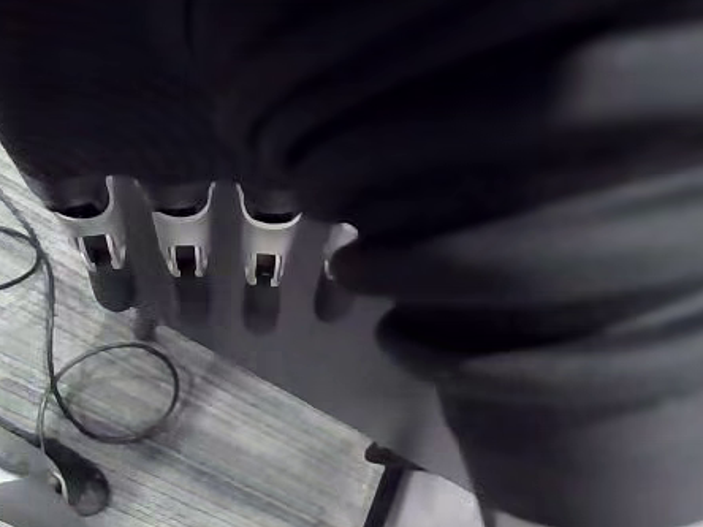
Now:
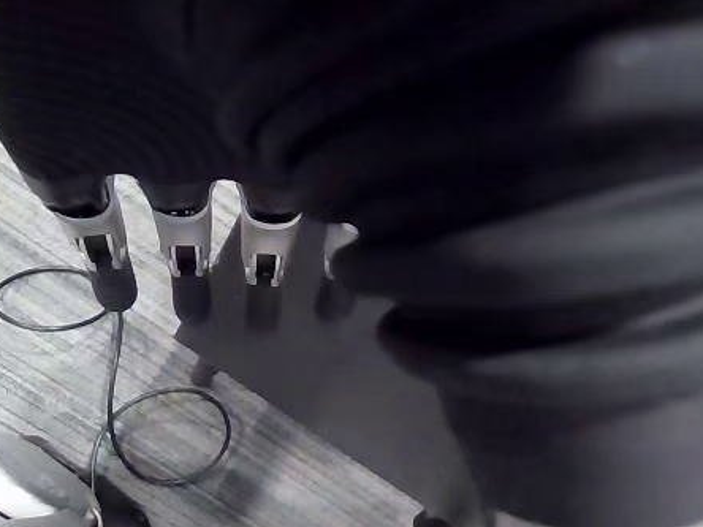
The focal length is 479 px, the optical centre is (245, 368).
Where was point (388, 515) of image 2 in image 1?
[341, 450]
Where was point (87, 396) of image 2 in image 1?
[27, 359]
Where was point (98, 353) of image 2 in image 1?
[33, 314]
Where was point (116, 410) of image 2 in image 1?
[58, 371]
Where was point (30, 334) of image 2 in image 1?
out of view
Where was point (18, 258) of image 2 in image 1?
out of view
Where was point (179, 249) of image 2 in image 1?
on the gripper
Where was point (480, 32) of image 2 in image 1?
on the gripper
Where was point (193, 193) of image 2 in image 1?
on the gripper
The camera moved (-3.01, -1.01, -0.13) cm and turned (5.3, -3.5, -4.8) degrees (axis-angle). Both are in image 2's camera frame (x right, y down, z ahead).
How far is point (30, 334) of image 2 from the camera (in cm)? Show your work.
Same point in image 1: out of view, so can't triangulate
Estimated depth ≈ 56.6 cm
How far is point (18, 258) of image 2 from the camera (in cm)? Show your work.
Same point in image 1: out of view, so can't triangulate
Estimated depth ≈ 57.0 cm
